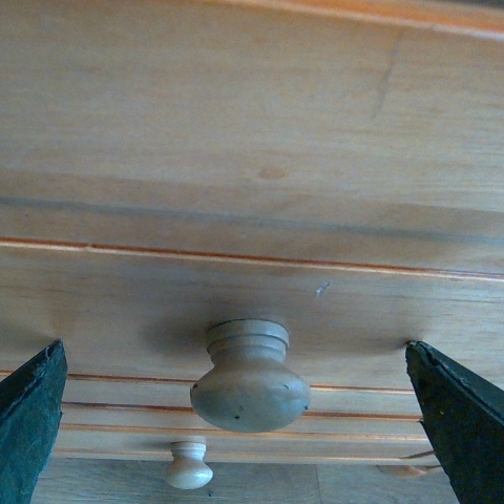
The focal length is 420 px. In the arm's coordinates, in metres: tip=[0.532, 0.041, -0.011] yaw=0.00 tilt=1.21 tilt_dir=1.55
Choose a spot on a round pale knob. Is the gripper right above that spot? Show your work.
Round pale knob: pixel (188, 473)
Going straight down, the gripper lands at: (229, 351)
Offset right in the picture: about 0.000 m
Offset up in the picture: about 0.004 m
Picture right, in the arm's axes = (cos(yaw), sin(yaw)) = (cos(0.00), sin(0.00)) = (1.000, 0.000)
Picture up, in the arm's axes = (-sin(yaw), cos(yaw)) = (0.000, 1.000)
Move = offset right * picture right + offset up * picture up = 0.000 * (1.000, 0.000) + 0.004 * (0.000, 1.000) = (0.000, 0.004) m
Target = tip + move = (0.532, 0.041) + (0.000, 0.004) = (0.532, 0.045) m
Length of the move = sqrt(0.000^2 + 0.004^2) = 0.004 m
Lined up (within 0.02 m)? 0.004 < 0.02, so yes
